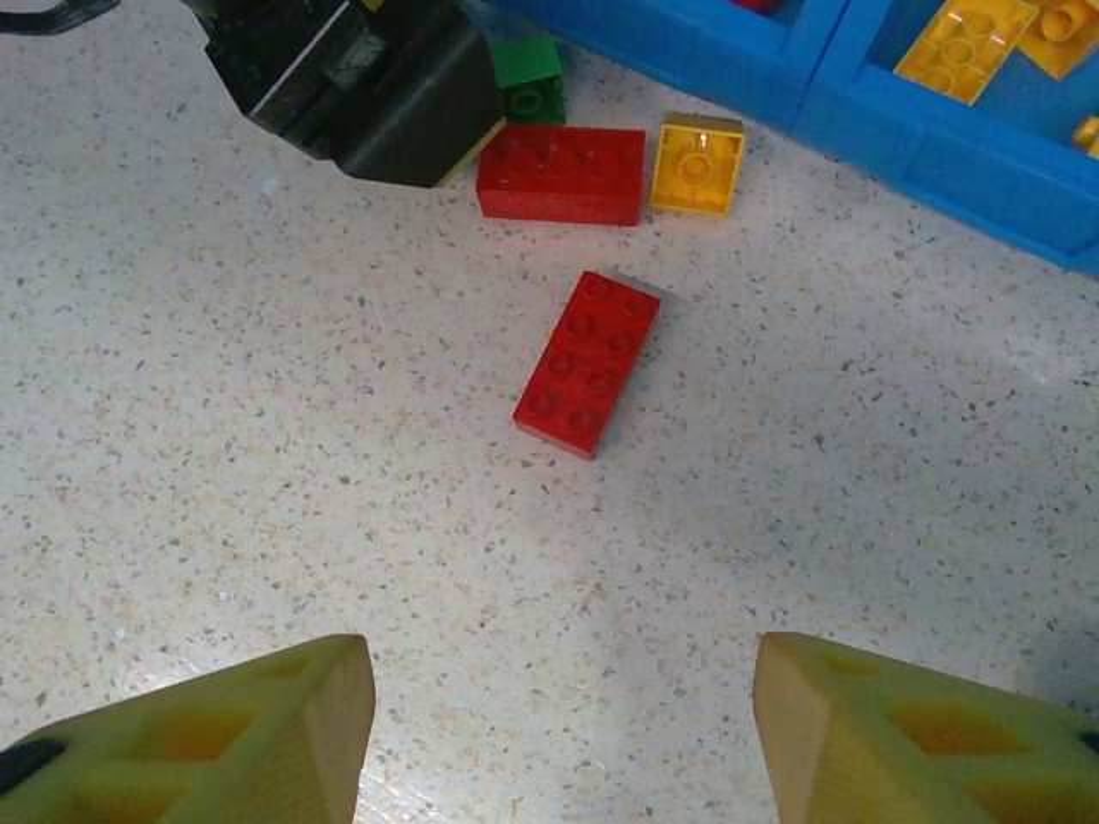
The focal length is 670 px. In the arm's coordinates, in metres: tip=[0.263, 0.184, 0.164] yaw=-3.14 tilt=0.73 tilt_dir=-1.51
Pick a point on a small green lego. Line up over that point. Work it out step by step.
Small green lego: pixel (528, 67)
Spot straight below the gripper: (584, 631)
Error right in the picture ≈ -0.018 m
Error up in the picture ≈ 0.213 m
Picture right, in the arm's axes = (cos(yaw), sin(yaw)) = (cos(-3.14), sin(-3.14)) = (-1.000, -0.002)
Picture up, in the arm's axes = (-sin(yaw), cos(yaw)) = (0.002, -1.000)
Move = error right × picture right + error up × picture up = -0.018 × (-1.000, -0.002) + 0.213 × (0.002, -1.000) = (0.018, -0.213) m
Goal = tip + move = (0.263, 0.184) + (0.018, -0.213) = (0.281, -0.029) m
Length of the move = √(0.018² + (-0.213)²) = 0.214 m
Lined up already (within 0.02 m)? 0.214 ≥ 0.02, so no
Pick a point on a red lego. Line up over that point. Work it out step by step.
Red lego: pixel (581, 373)
Spot straight below the gripper: (584, 631)
Error right in the picture ≈ 0.001 m
Error up in the picture ≈ 0.090 m
Picture right, in the arm's axes = (cos(yaw), sin(yaw)) = (cos(-3.14), sin(-3.14)) = (-1.000, -0.002)
Picture up, in the arm's axes = (-sin(yaw), cos(yaw)) = (0.002, -1.000)
Move = error right × picture right + error up × picture up = 0.001 × (-1.000, -0.002) + 0.090 × (0.002, -1.000) = (-0.001, -0.090) m
Goal = tip + move = (0.263, 0.184) + (-0.001, -0.090) = (0.262, 0.094) m
Length of the move = √((-0.001)² + (-0.090)²) = 0.090 m
Lined up already (within 0.02 m)? 0.090 ≥ 0.02, so no
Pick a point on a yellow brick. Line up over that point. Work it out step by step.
Yellow brick: pixel (699, 153)
Spot straight below the gripper: (584, 631)
Error right in the picture ≈ 0.047 m
Error up in the picture ≈ 0.175 m
Picture right, in the arm's axes = (cos(yaw), sin(yaw)) = (cos(-3.14), sin(-3.14)) = (-1.000, -0.002)
Picture up, in the arm's axes = (-sin(yaw), cos(yaw)) = (0.002, -1.000)
Move = error right × picture right + error up × picture up = 0.047 × (-1.000, -0.002) + 0.175 × (0.002, -1.000) = (-0.047, -0.175) m
Goal = tip + move = (0.263, 0.184) + (-0.047, -0.175) = (0.216, 0.009) m
Length of the move = √((-0.047)² + (-0.175)²) = 0.181 m
Lined up already (within 0.02 m)? 0.181 ≥ 0.02, so no
